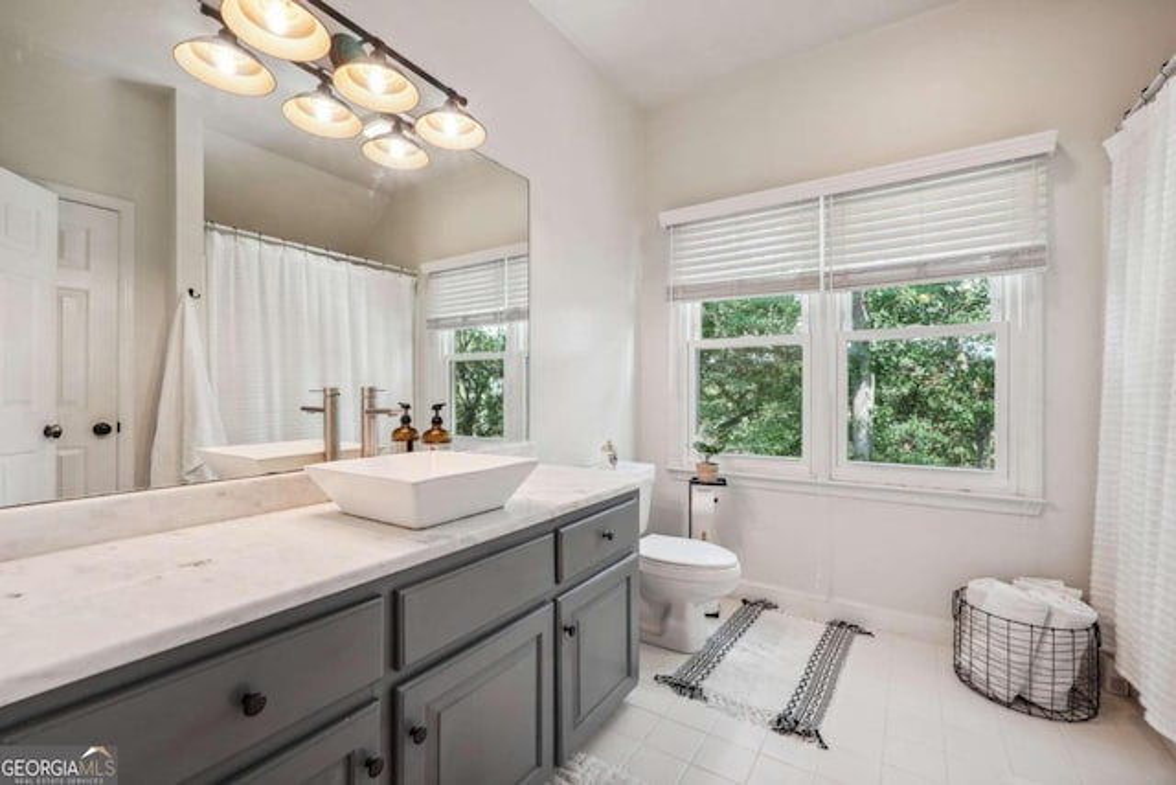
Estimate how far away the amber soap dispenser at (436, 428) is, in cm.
180.5
